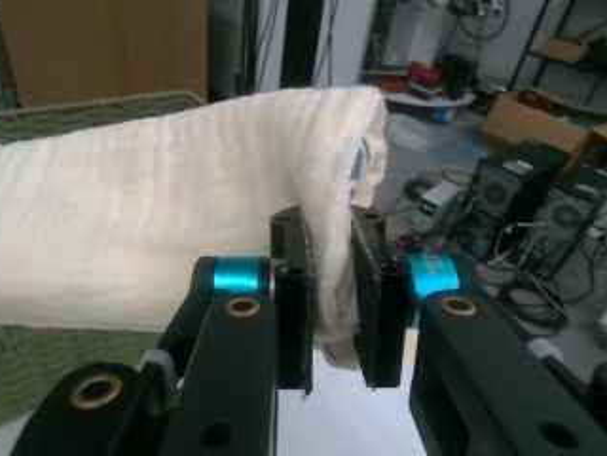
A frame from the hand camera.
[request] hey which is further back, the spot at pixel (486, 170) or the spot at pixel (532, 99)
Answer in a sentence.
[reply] That's the spot at pixel (532, 99).
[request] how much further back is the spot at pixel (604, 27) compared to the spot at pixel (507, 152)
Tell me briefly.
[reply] Something like 0.88 m.
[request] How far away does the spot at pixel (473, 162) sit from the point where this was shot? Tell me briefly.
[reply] About 2.26 m from the camera.
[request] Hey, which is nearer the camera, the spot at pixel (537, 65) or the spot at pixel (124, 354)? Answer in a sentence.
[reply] The spot at pixel (124, 354) sits closer.
